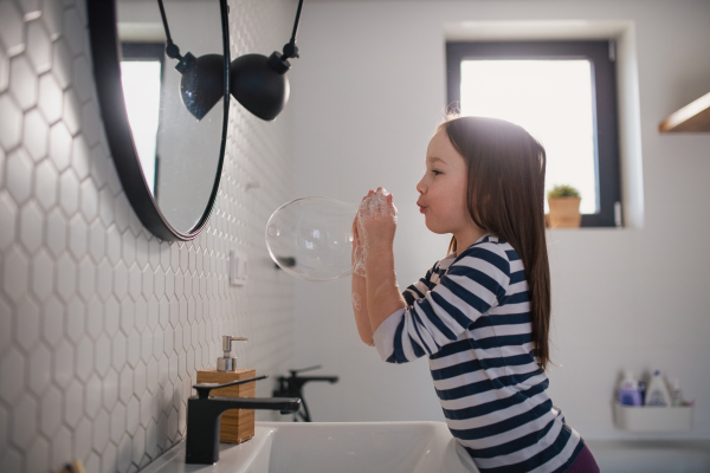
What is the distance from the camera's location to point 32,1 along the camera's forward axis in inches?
16.6

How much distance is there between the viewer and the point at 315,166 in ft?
6.50

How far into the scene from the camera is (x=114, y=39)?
1.67 ft

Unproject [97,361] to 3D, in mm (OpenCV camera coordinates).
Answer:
(-271, 131, 533)

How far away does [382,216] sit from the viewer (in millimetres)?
772

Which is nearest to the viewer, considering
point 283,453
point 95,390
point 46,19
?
point 46,19

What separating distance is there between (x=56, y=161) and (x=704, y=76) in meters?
2.32

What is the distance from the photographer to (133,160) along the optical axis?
55 centimetres

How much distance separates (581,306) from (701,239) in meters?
0.53

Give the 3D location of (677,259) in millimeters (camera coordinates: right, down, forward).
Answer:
(1224, 88, 1924)

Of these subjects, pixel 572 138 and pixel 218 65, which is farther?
pixel 572 138

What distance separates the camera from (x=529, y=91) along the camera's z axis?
2.15m

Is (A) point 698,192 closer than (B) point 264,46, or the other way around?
(B) point 264,46

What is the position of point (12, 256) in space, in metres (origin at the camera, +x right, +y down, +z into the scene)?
(-0.27, 0.02, 0.40)

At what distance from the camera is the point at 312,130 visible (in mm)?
1996

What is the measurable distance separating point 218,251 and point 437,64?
1.40 metres

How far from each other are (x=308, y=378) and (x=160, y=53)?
1110 millimetres

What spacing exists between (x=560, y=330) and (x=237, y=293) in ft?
4.37

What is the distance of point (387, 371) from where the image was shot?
6.17 ft

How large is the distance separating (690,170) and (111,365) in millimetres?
2130

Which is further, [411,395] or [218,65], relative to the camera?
[411,395]

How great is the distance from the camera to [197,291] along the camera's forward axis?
32.5 inches

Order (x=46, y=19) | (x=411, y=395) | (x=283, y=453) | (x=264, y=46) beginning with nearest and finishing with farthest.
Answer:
(x=46, y=19), (x=283, y=453), (x=264, y=46), (x=411, y=395)
